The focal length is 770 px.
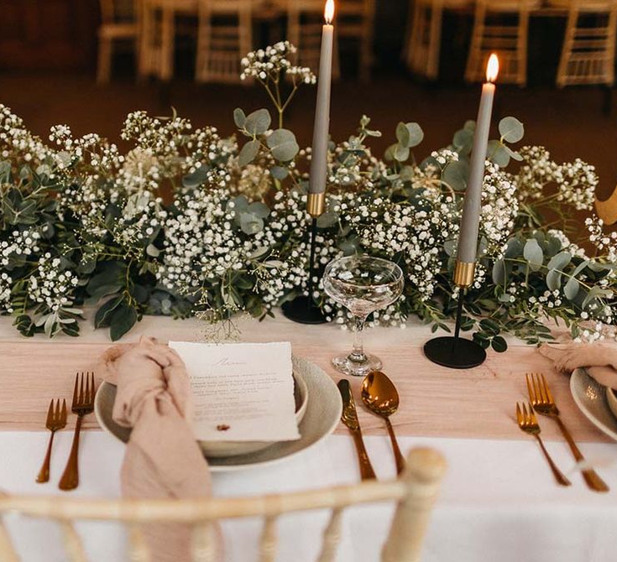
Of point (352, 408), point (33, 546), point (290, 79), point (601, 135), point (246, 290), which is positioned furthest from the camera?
point (290, 79)

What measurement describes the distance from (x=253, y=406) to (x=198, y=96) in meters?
4.68

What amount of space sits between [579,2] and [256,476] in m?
5.17

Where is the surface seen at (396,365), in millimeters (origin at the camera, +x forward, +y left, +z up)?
(1316, -150, -144)

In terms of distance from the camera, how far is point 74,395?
118 cm

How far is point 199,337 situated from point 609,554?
0.75m

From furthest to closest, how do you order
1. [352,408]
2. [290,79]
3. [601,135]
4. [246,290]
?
[290,79]
[601,135]
[246,290]
[352,408]

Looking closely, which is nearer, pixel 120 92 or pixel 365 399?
pixel 365 399

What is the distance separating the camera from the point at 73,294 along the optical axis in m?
1.47

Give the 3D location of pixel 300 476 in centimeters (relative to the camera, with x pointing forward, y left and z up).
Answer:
(104, 1, -26)

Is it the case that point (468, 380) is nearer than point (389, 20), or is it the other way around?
point (468, 380)

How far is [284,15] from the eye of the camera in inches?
232

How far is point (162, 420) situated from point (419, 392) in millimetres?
458

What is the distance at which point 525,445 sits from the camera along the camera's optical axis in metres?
1.11

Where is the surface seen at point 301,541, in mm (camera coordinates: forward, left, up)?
(949, 8, -320)

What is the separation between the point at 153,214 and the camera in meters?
1.49

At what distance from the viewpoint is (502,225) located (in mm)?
1438

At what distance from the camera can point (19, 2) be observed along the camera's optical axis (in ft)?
19.4

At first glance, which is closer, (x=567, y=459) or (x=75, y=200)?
(x=567, y=459)

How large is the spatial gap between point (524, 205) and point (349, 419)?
74 cm

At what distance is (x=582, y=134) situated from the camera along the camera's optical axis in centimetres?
494

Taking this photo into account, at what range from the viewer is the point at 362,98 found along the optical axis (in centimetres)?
555

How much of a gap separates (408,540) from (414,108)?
16.2ft
